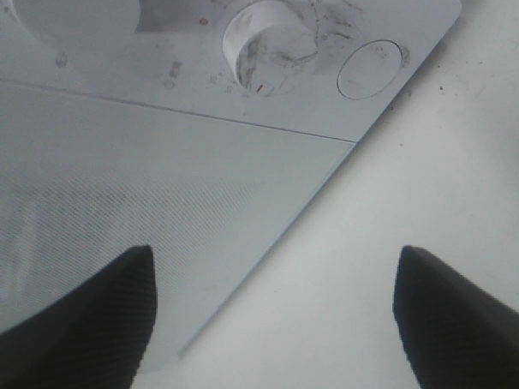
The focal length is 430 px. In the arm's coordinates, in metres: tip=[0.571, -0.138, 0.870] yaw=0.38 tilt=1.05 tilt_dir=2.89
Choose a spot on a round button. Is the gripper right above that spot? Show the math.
Round button: pixel (370, 68)
Going straight down, the gripper lands at: (506, 265)
Gap right in the picture ≈ -0.036 m
Gap up in the picture ≈ 0.097 m
Picture right, in the arm's axes = (cos(yaw), sin(yaw)) = (cos(0.38), sin(0.38)) = (0.929, 0.371)
Picture up, in the arm's axes = (-sin(yaw), cos(yaw)) = (-0.371, 0.929)
Move = gap right × picture right + gap up × picture up = -0.036 × (0.929, 0.371) + 0.097 × (-0.371, 0.929) = (-0.069, 0.077) m
New position = tip + move = (0.571, -0.138) + (-0.069, 0.077) = (0.502, -0.061) m
Distance to move = √((-0.069)² + 0.077²) = 0.103 m
Lined up (within 0.02 m)? 0.103 ≥ 0.02, so no
